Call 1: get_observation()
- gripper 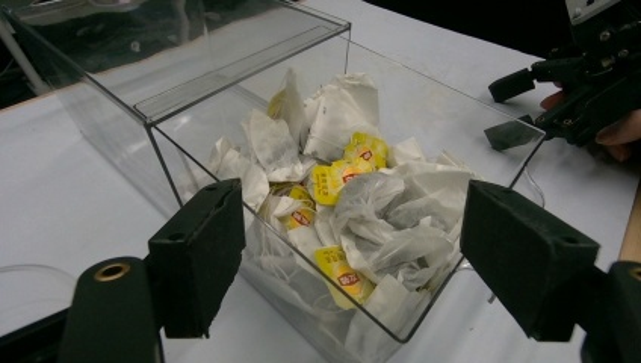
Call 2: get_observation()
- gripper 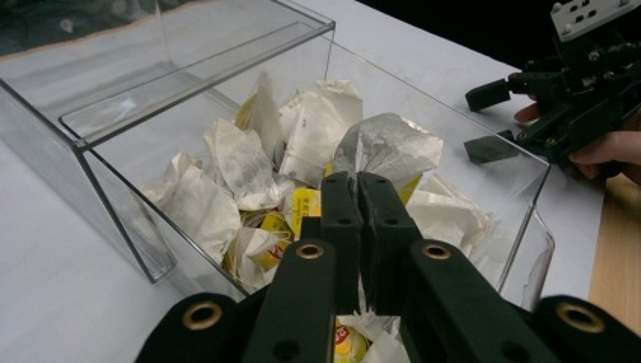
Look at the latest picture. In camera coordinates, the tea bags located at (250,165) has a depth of 17.6 cm.
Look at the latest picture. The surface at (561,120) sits 25.4 cm from the camera.
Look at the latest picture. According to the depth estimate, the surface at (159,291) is 18.9 cm from the camera.
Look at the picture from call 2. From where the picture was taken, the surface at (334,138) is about 20.1 cm away.
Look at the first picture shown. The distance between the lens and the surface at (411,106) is 22.1 cm.
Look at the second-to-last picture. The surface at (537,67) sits 32.8 cm from the camera.
